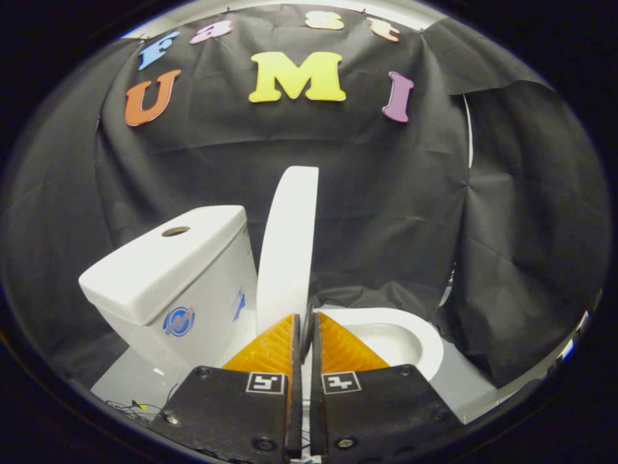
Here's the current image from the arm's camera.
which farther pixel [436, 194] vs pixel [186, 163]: pixel [436, 194]
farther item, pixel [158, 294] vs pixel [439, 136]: pixel [439, 136]
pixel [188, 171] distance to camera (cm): 81.6
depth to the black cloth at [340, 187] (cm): 95.9
